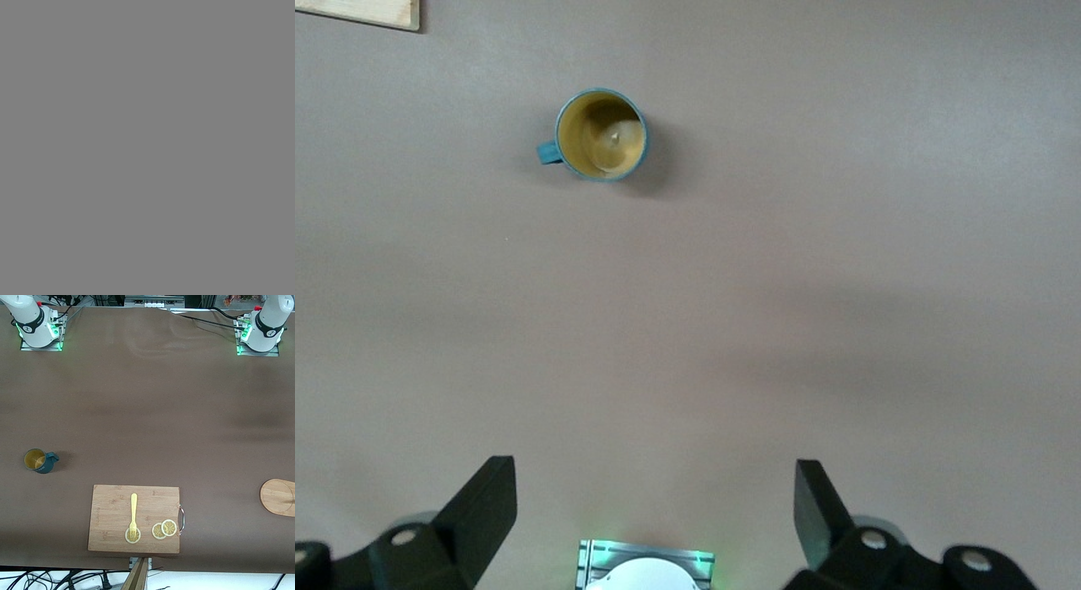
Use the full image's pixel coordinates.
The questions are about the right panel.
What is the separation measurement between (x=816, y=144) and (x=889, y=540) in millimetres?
494

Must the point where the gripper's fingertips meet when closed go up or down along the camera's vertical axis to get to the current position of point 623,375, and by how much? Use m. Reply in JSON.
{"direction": "down", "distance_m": 0.041}

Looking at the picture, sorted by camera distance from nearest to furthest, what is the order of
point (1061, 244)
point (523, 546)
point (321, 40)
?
point (321, 40) → point (1061, 244) → point (523, 546)

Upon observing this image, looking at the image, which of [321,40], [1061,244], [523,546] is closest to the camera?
[321,40]

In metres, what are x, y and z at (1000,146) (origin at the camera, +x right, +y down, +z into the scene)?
(0.351, -0.172, 0.534)

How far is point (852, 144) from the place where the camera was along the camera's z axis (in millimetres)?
532

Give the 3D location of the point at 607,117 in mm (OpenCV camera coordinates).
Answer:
(-92, -196, 519)

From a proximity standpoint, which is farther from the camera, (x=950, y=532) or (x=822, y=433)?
(x=950, y=532)

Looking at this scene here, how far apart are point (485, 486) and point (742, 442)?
54.8cm

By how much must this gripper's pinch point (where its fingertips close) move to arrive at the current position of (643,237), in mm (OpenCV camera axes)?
(-46, -129, 396)

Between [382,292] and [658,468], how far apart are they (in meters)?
0.416

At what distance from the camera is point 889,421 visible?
0.636 m

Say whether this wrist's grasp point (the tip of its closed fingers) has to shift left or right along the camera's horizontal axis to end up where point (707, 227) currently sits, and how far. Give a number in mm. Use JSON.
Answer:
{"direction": "right", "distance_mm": 29}

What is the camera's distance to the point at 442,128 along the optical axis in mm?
522

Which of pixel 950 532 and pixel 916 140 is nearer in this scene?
pixel 916 140

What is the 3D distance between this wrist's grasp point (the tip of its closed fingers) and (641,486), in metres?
0.541

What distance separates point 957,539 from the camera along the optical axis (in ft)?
2.281

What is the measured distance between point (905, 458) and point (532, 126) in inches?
25.12

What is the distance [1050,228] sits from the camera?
563mm

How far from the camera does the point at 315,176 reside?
1.749 ft

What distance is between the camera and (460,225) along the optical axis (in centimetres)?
55.2

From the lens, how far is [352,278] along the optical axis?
1.864ft

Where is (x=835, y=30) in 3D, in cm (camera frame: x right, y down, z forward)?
(15.2, -28.1, 49.9)

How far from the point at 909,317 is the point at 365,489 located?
2.526 ft

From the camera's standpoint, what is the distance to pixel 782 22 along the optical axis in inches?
19.52

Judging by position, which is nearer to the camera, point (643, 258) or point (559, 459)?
point (643, 258)

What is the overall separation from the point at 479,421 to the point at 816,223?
50.2cm
